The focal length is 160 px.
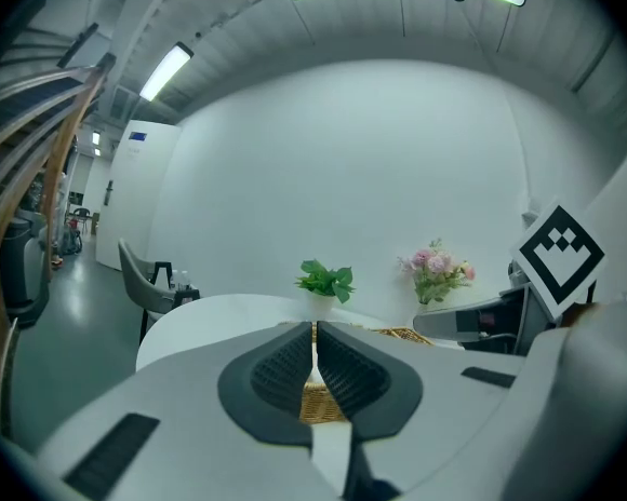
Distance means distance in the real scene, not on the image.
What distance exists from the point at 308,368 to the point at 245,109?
167.2cm

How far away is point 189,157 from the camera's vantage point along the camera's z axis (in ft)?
4.452

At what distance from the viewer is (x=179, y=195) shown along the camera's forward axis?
1.344 metres

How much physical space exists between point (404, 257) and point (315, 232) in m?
0.393

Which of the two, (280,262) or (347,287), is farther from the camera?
(280,262)

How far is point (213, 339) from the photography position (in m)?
0.298

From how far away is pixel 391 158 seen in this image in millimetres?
612

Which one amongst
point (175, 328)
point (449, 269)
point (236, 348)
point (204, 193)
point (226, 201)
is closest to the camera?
point (236, 348)

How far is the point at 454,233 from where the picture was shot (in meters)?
0.509

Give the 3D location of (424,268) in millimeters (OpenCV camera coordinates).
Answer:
(333, 56, 437)

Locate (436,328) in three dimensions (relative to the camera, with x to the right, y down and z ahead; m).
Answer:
(0.128, 0.083, 0.139)

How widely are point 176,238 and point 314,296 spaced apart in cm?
156.3

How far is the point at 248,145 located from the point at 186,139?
138.5cm

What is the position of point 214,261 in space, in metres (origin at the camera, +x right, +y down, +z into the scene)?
(-0.674, 0.081, 1.020)

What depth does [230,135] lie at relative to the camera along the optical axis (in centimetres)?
108.0

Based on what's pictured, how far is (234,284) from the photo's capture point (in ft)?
3.052

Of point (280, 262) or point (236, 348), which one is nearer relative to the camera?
point (236, 348)

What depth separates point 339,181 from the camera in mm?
701

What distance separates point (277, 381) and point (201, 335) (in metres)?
0.338

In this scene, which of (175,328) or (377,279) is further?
(377,279)

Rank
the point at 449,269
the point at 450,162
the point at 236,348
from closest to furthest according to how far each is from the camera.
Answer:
the point at 236,348 → the point at 449,269 → the point at 450,162

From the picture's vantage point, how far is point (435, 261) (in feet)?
1.322

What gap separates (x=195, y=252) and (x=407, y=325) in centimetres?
143.2
